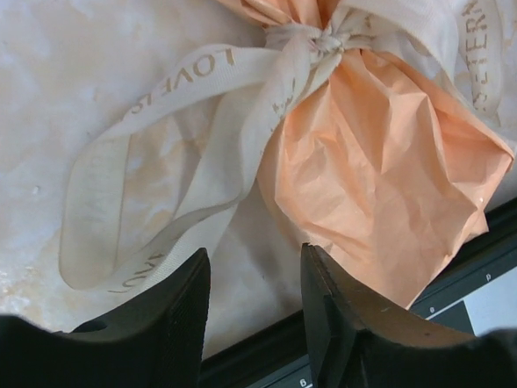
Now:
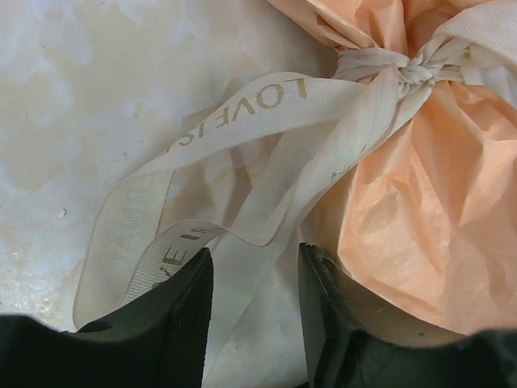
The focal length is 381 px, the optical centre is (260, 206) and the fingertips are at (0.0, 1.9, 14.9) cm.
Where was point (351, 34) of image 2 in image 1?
[270, 12]
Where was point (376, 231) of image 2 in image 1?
[309, 182]
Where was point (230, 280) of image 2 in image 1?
[195, 242]
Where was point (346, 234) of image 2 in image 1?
[282, 185]
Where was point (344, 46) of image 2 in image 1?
[267, 24]
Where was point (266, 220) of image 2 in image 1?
[216, 181]
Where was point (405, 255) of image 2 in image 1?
[336, 201]
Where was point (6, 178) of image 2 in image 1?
out of view
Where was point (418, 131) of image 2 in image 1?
[339, 94]
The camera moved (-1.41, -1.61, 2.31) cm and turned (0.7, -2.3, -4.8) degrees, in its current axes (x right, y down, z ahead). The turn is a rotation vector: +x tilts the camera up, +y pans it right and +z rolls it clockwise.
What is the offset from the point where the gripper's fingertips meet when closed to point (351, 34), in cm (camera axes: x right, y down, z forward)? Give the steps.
In image 1: (270, 12)
Lens distortion: small
Corrected for the turn = (270, 12) rotated by (-0.7, 2.3, 4.8) degrees = (301, 19)
Parallax in x = 301 - 351 = -50 px
Pixels from centre = 301 - 260 = 41 px
Depth = (focal length * move right - pixels from centre * move ahead) / parallax = (381 * (-1.41) - 41 * 2.31) / (-50) = (-537.21 - 94.71) / (-50) = -631.92 / (-50) = 12.6 cm
Right of the camera = (x - centre x) * depth / focal length = (351 - 260) * 12.6 / 381 = 3.0 cm
Down from the camera = (y - centre y) * depth / focal length = (34 - 206) * 12.6 / 381 = -5.7 cm
From the fingertips = (right, down, depth) - fingertips = (3.0, -5.7, 12.6) - (0.0, 1.9, 14.9) = (3.0, -7.6, -2.3) cm
Between the fingers? no
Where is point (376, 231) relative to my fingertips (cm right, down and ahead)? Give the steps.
In image 1: (309, 182)
Lens distortion: small
Corrected for the turn = (309, 182) rotated by (-0.7, 2.3, 4.8) degrees = (326, 191)
Parallax in x = 326 - 376 = -50 px
Pixels from centre = 326 - 260 = 66 px
Depth = (focal length * move right - pixels from centre * move ahead) / parallax = (381 * (-1.41) - 66 * 2.31) / (-50) = (-537.21 - 152.46) / (-50) = -689.67 / (-50) = 13.8 cm
Right of the camera = (x - centre x) * depth / focal length = (376 - 260) * 13.8 / 381 = 4.2 cm
Down from the camera = (y - centre y) * depth / focal length = (231 - 206) * 13.8 / 381 = 0.9 cm
From the fingertips = (right, down, depth) - fingertips = (4.2, 0.9, 13.8) - (0.0, 1.9, 14.9) = (4.2, -1.0, -1.1) cm
Between the fingers? maybe
